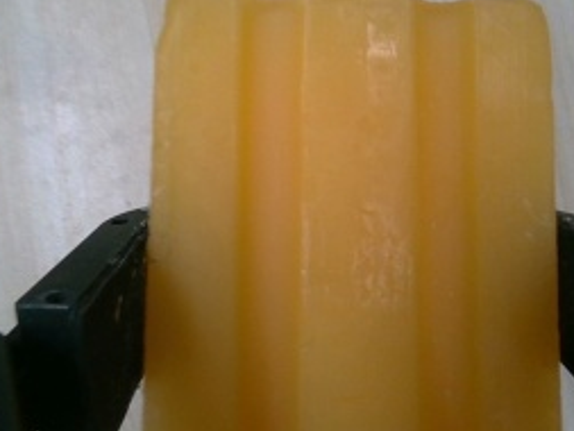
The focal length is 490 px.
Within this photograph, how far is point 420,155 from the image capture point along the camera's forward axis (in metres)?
0.08

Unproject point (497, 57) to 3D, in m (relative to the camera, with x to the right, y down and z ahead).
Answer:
(0.033, -0.025, 0.076)

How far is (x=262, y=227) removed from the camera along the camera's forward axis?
0.251 feet

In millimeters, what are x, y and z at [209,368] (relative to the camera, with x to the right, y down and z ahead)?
(-12, 24, 77)

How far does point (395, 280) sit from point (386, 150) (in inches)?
0.77

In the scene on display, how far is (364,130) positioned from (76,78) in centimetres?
13.1

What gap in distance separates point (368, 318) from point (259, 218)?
0.02m

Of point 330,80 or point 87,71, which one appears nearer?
point 330,80

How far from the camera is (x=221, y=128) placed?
0.08 meters

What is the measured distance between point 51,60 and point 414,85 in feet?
0.46

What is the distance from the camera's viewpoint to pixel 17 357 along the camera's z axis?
0.07 m

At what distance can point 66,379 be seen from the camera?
0.218 ft

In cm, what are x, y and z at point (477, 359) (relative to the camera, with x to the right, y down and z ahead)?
(2.9, 2.2, 7.5)

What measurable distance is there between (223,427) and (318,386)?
1.7 centimetres

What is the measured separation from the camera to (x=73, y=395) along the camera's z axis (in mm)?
67

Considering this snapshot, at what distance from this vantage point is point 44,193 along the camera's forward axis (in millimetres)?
167

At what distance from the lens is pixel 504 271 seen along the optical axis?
0.247ft

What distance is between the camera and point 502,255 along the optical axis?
75 millimetres

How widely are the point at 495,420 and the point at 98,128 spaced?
0.15 metres

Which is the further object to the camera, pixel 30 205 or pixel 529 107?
pixel 30 205

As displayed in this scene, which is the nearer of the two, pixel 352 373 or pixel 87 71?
pixel 352 373
